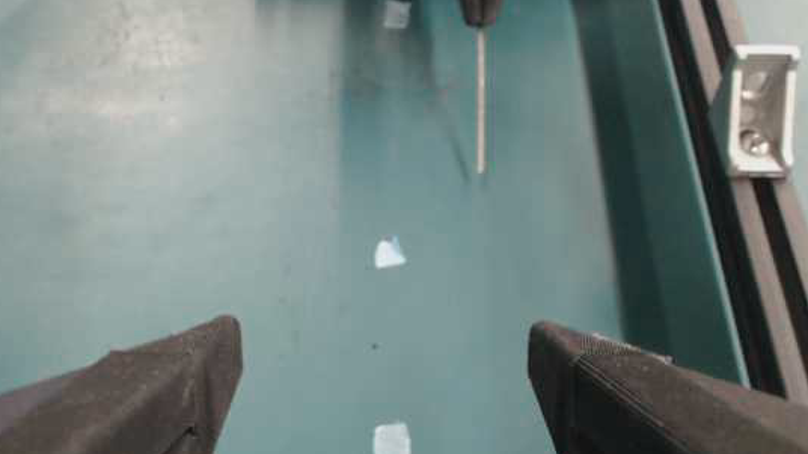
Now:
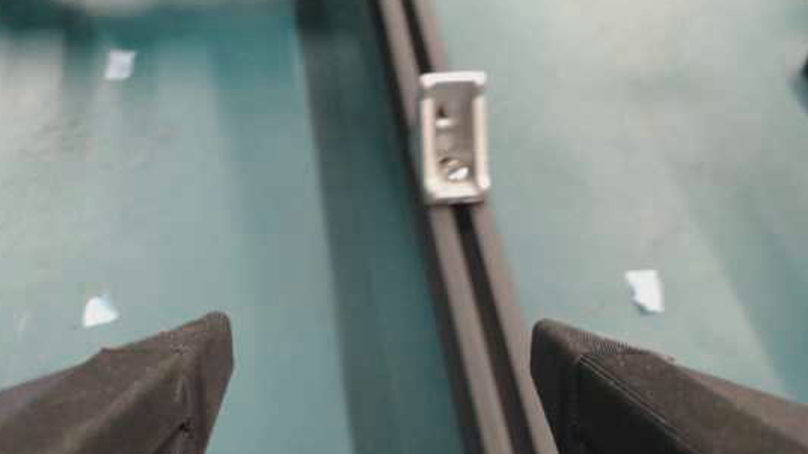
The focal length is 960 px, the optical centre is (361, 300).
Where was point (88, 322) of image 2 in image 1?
[379, 263]
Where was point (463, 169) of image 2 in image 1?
[764, 143]
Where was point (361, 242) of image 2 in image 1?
[639, 206]
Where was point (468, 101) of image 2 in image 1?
[780, 75]
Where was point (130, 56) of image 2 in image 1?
[406, 7]
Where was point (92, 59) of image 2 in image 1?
[372, 8]
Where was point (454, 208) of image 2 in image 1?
[755, 182]
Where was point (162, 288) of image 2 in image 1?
[447, 237]
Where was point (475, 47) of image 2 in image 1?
[750, 12]
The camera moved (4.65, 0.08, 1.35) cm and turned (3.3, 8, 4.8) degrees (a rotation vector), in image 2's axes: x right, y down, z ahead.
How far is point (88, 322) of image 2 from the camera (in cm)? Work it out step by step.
Same point in image 1: (379, 263)
Lens distortion: small
With the camera's turn undone = (379, 263) rotated by (-3.3, -8, -4.8) degrees = (244, 323)
Parallax in x = 244 - 88 = 156 px
Pixels from centre = 244 - 361 = -117 px
Depth = (focal length × move right - pixels from centre × move ahead) / parallax = (960 × 4.65 - (-117) × 1.35) / 156 = (4464 - (-157.95)) / 156 = 4621.95 / 156 = 29.6 cm
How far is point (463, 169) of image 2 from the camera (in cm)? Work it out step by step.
Same point in image 1: (764, 143)
Lens distortion: small
With the camera's turn undone = (764, 143) rotated by (-3.3, -8, -4.8) degrees = (600, 179)
Parallax in x = 600 - 463 = 137 px
Pixels from centre = 600 - 361 = 239 px
Depth = (focal length × move right - pixels from centre × move ahead) / parallax = (960 × 4.65 - 239 × 1.35) / 137 = (4464 - 322.65) / 137 = 4141.35 / 137 = 30.2 cm
